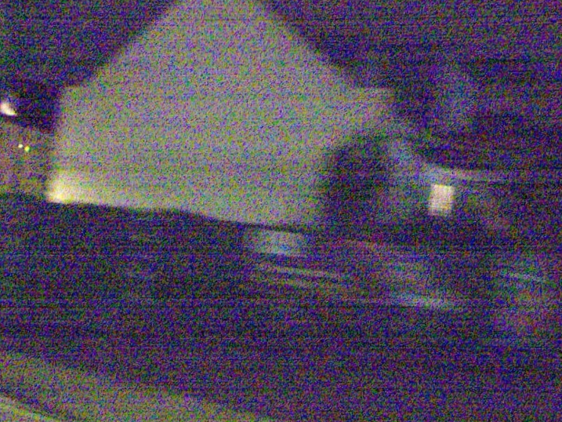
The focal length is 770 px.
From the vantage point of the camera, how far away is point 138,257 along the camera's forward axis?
1269 centimetres

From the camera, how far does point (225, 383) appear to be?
28.3 ft

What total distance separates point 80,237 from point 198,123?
8.57m

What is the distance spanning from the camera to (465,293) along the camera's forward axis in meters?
14.2

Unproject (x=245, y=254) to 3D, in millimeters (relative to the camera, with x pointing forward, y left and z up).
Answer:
(12889, 603, -705)

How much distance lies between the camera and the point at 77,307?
41.6ft

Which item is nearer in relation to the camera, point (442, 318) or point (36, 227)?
point (36, 227)

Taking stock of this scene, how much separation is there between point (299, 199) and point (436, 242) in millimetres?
3818

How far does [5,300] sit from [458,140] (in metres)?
13.5

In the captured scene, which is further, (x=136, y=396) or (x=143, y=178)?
(x=143, y=178)

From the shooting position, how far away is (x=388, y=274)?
1331 centimetres

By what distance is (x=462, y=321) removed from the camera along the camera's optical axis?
46.6 feet

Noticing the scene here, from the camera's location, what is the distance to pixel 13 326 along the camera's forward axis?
37.8 feet

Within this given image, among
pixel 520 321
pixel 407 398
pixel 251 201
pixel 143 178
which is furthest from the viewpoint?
pixel 143 178

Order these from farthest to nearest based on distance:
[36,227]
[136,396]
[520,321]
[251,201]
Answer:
[251,201]
[520,321]
[36,227]
[136,396]

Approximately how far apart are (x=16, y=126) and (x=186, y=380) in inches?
1254

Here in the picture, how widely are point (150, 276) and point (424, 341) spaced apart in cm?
505

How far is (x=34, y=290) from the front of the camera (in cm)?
1250

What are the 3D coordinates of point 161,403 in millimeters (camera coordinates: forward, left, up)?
(7091, 1129, -1738)

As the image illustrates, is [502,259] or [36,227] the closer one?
[36,227]

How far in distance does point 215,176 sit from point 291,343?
8.59 metres

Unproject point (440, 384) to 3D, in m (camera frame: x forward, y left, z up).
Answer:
(10.72, -2.21, -2.33)

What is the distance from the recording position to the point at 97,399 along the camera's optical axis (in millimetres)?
6970
